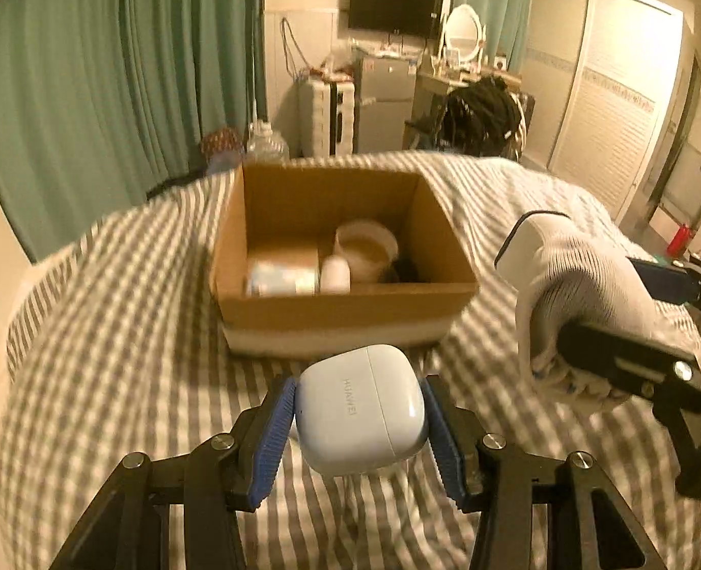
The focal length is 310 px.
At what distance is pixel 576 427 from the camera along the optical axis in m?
0.17

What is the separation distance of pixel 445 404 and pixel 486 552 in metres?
0.06

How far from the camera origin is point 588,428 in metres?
0.16

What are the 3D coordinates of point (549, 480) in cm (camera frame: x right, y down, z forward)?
(5.2, 5.0, 5.7)

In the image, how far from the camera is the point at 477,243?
0.43m

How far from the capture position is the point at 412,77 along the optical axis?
1.72 m

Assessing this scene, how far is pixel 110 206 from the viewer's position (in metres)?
1.09

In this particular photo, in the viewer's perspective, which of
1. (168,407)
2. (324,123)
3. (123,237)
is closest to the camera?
(168,407)

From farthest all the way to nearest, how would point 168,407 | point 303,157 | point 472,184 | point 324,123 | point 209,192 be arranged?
point 303,157, point 324,123, point 472,184, point 209,192, point 168,407

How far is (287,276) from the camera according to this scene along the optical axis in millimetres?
330

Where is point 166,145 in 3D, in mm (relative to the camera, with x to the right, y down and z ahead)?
(-1302, -1005, 1786)

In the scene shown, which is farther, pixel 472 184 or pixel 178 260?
pixel 472 184

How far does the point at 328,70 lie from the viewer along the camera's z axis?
1691 millimetres

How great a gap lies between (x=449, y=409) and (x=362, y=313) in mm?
153

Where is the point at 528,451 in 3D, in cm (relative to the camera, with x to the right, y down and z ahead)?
(12.9, 11.9, 17.7)

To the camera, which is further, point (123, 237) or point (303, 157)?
point (303, 157)

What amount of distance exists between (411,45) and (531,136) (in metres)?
1.38

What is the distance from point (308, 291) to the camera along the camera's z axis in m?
0.32

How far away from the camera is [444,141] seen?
1.38 m

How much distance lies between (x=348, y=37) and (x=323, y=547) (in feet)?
8.02

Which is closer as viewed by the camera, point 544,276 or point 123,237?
point 544,276

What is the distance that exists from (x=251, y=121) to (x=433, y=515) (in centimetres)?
237.3

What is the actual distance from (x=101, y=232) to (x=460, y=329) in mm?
432
